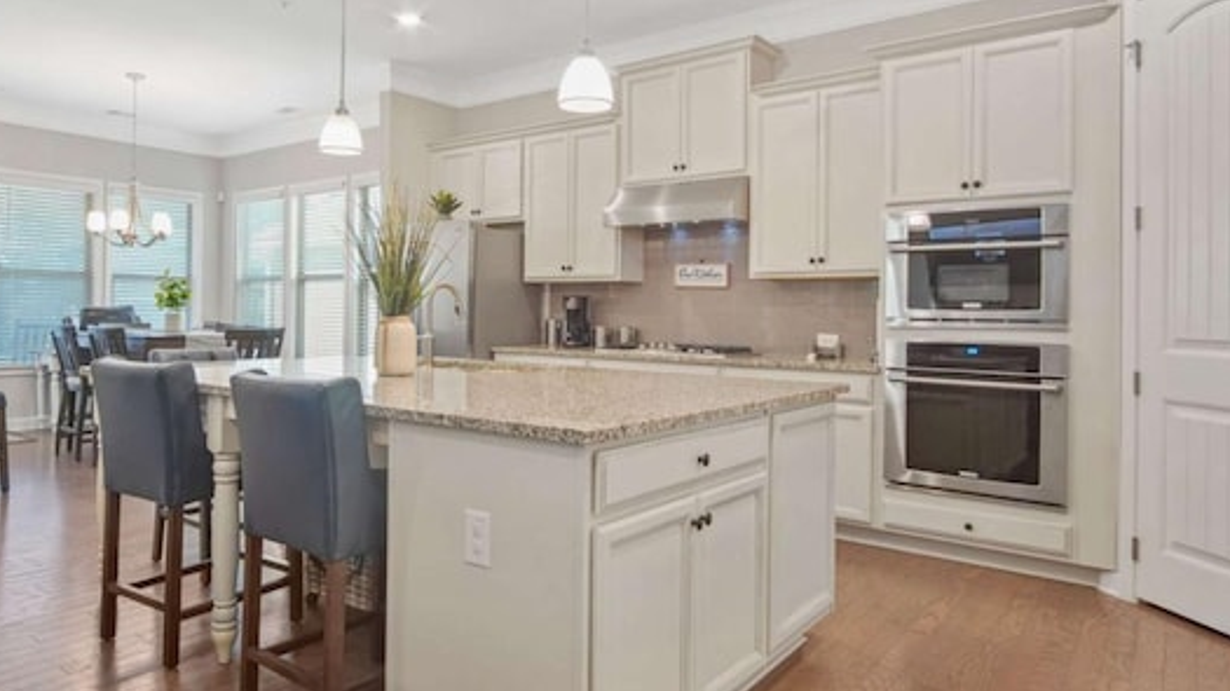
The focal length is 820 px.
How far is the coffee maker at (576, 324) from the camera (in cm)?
566.0
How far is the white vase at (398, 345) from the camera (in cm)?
292.8
